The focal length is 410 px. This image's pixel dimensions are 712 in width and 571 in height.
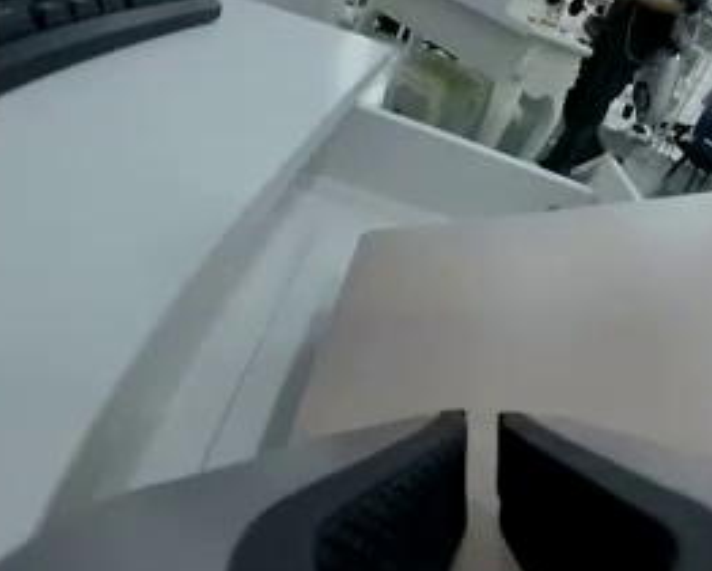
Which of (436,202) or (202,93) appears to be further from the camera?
(436,202)

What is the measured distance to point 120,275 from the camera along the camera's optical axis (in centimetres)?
10.2

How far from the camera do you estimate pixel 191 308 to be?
0.357 feet

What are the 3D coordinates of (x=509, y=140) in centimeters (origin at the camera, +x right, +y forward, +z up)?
(59.5, 148.2, 57.9)

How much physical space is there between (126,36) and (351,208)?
21.5 centimetres

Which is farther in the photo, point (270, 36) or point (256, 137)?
point (270, 36)

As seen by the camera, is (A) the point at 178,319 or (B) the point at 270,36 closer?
(A) the point at 178,319

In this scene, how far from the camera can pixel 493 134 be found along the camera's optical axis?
1278mm

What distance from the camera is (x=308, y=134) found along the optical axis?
173mm

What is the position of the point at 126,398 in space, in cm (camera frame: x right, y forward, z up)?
(-4.8, 8.6, -2.4)

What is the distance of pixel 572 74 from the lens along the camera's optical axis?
124.9cm

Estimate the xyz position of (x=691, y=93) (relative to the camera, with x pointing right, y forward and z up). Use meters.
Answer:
(3.506, 3.075, 2.002)

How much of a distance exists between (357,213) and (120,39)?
0.218 metres

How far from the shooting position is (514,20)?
101.0 cm

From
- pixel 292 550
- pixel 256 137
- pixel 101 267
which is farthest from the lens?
pixel 256 137

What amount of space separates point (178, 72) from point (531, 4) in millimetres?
1352

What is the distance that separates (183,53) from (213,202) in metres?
0.137

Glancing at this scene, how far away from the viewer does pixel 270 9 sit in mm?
319

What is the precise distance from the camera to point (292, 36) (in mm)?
275

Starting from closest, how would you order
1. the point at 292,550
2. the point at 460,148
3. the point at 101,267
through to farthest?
the point at 292,550, the point at 101,267, the point at 460,148

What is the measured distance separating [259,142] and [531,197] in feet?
0.945

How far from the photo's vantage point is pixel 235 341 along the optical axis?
24.1cm

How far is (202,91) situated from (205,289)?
0.114 m
